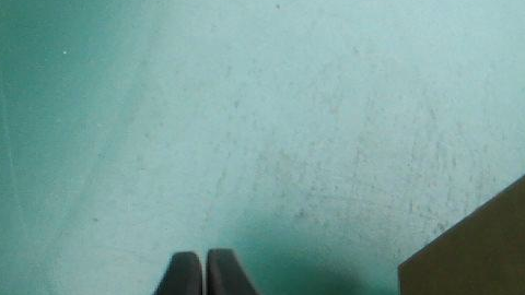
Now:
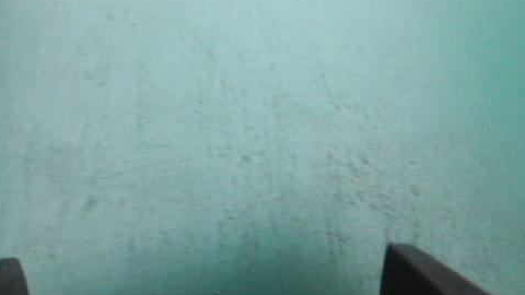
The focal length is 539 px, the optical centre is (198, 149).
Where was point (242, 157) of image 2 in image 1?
[438, 225]
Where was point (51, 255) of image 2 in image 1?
[260, 249]
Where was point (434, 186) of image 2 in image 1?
out of view
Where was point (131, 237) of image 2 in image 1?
[327, 260]
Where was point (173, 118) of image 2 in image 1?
[386, 163]
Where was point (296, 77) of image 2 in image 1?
[505, 164]
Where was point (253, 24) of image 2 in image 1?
[477, 100]
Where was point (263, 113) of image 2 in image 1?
[466, 187]
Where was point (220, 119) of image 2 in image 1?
[427, 180]
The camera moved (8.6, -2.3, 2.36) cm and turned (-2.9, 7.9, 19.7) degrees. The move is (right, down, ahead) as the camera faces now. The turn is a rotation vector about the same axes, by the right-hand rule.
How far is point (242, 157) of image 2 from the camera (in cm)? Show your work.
In image 1: (438, 225)
Lens distortion: small
Corrected for the turn = (438, 225) rotated by (2.9, -7.9, -19.7) degrees = (361, 126)
Disparity in x = 361 - 242 = 119 px
Pixels from centre = 361 - 198 = 163 px
Depth = (focal length · move right - pixels from centre · move ahead) / disparity = (539 · 8.6 - 163 · 2.36) / 119 = (4635.4 - 384.68) / 119 = 4250.72 / 119 = 35.7 cm
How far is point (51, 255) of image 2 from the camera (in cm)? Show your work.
In image 1: (260, 249)
Lens distortion: small
Corrected for the turn = (260, 249) rotated by (2.9, -7.9, -19.7) degrees = (212, 207)
Disparity in x = 212 - 51 = 161 px
Pixels from centre = 212 - 198 = 14 px
Depth = (focal length · move right - pixels from centre · move ahead) / disparity = (539 · 8.6 - 14 · 2.36) / 161 = (4635.4 - 33.04) / 161 = 4602.36 / 161 = 28.6 cm
